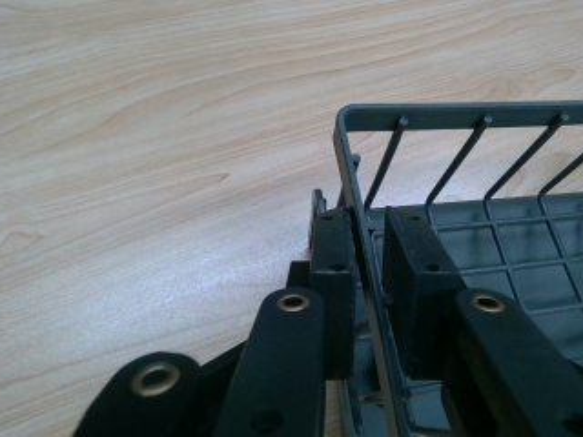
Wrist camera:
**what's the real distance the spot at (481, 219) to the spot at (215, 266)
In cm, please.**
13.2 cm

**So how far away from us is the spot at (501, 66) in this picture? In cm, please.**
27.0 cm

**Which one's nearer, the spot at (481, 219) or the spot at (523, 22)?**
the spot at (481, 219)

**Tell me the distance from the viewpoint to the spot at (215, 266). In cm, please.**
19.8 cm

